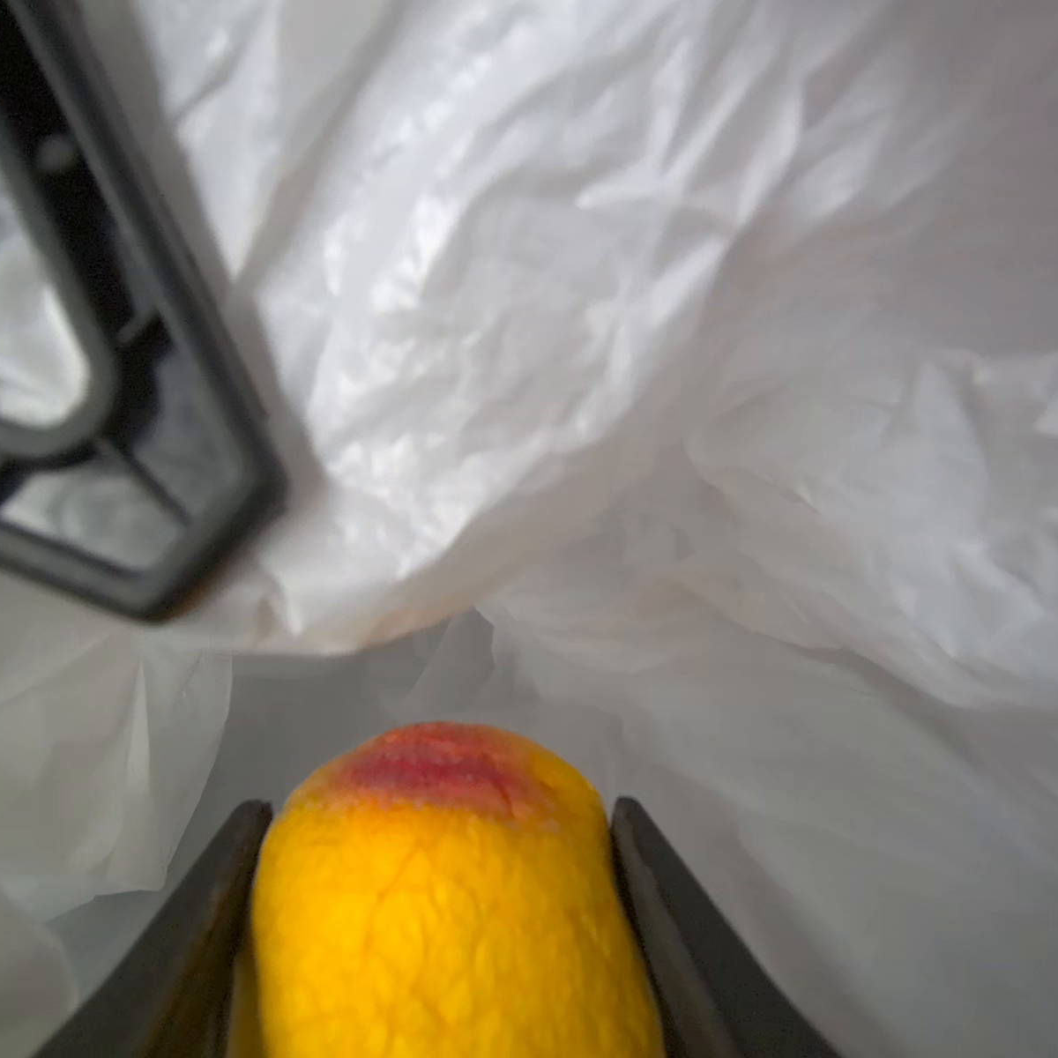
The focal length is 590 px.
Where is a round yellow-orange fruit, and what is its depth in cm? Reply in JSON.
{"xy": [440, 935], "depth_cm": 6.5}
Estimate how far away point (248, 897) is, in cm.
8.0
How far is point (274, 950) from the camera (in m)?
0.07
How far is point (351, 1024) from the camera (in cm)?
6.2
